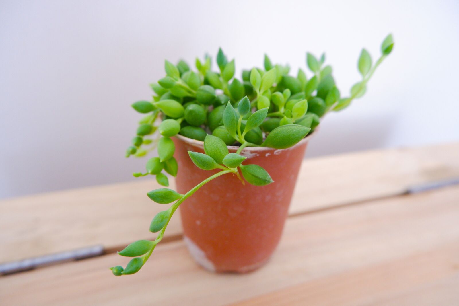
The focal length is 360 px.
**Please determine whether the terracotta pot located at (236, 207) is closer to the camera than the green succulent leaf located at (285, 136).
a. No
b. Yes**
a.

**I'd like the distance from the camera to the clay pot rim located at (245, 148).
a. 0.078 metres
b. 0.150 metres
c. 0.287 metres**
b.

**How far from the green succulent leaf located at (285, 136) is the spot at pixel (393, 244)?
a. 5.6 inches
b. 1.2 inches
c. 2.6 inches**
a.

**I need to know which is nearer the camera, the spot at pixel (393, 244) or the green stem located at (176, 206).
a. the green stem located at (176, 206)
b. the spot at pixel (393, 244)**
a.

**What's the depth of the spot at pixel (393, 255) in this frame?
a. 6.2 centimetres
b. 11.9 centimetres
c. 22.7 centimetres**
c.

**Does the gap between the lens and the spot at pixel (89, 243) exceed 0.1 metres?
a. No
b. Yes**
b.

